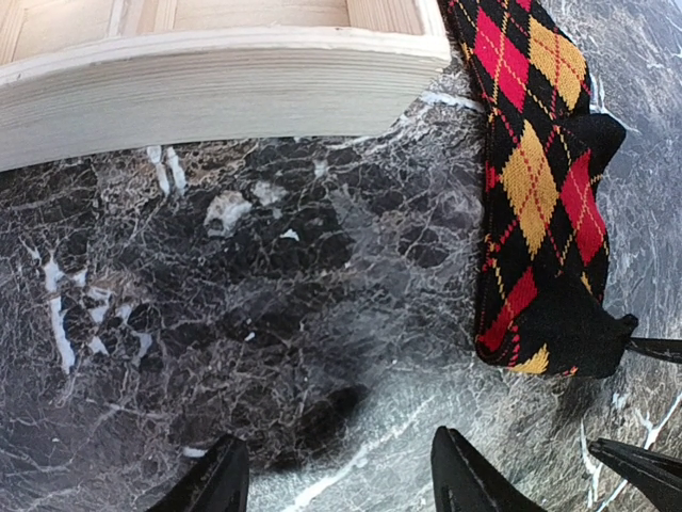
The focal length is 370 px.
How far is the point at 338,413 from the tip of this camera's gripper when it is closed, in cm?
2.6

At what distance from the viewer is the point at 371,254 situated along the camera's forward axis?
125 mm

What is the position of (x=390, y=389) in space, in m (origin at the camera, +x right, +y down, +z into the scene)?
(0.021, 0.047, 0.123)

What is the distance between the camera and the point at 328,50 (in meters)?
0.071

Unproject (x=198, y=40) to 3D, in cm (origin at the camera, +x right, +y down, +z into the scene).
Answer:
(-2.8, -4.5, 6.4)

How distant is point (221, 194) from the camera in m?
0.116

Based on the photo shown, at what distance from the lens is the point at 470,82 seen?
0.465 ft

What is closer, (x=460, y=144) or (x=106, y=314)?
(x=106, y=314)

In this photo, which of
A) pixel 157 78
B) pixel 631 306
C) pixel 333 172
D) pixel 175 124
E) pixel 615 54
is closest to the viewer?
pixel 157 78

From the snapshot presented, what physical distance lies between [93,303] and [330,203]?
8.8cm

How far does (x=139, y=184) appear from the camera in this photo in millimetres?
110

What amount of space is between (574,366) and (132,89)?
0.586ft

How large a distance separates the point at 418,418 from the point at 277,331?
6.2 cm

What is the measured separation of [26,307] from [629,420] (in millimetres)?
304

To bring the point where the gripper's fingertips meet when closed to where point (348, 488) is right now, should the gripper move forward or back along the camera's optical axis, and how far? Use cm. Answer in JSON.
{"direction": "forward", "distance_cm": 2.4}

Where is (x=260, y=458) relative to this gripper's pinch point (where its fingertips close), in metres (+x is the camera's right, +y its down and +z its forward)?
(-0.027, 0.015, 0.019)

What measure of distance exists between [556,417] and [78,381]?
0.659 ft

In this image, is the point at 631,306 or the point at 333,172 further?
the point at 631,306

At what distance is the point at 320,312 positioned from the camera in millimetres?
120

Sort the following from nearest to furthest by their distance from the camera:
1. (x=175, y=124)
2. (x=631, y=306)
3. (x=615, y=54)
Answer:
(x=175, y=124), (x=631, y=306), (x=615, y=54)

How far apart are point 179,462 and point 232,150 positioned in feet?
0.357

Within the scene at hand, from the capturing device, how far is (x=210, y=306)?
112 millimetres

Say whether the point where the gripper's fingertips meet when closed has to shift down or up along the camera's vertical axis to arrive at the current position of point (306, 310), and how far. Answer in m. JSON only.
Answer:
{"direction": "up", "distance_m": 0.036}

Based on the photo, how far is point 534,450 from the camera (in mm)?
136

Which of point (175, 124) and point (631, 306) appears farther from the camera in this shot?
point (631, 306)

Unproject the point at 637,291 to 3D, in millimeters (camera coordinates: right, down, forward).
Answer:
(178, 20, 160)

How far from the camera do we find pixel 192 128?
0.103 metres
